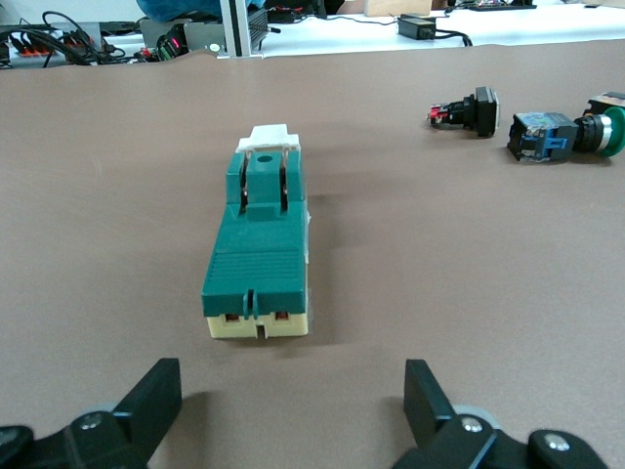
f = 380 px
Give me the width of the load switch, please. 4.4 cm
